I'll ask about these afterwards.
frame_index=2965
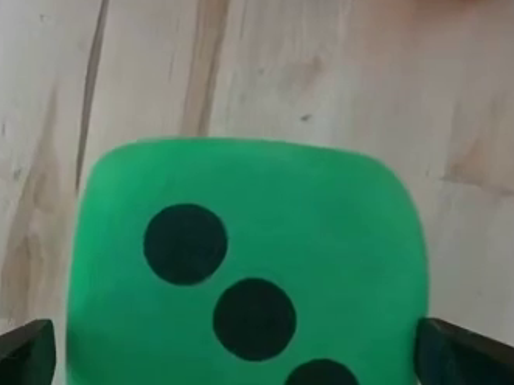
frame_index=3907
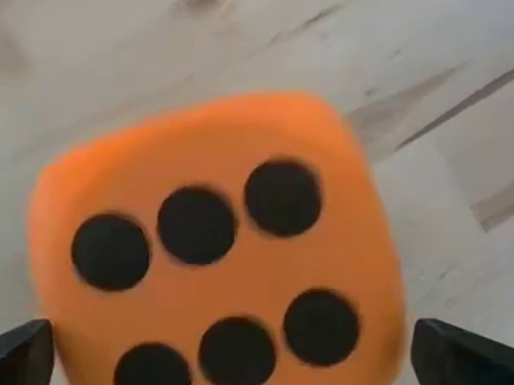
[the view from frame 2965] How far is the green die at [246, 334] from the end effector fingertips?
5 mm
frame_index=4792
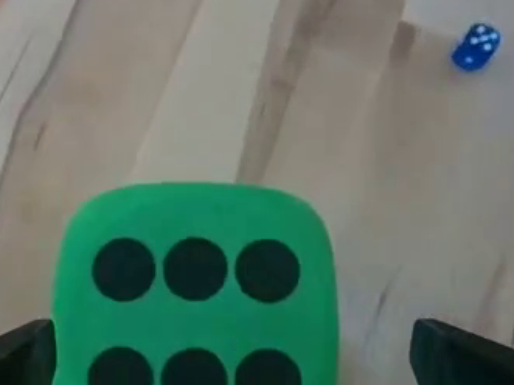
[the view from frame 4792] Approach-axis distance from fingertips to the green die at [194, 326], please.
19 mm
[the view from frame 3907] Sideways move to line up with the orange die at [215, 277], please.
Left by 5 mm
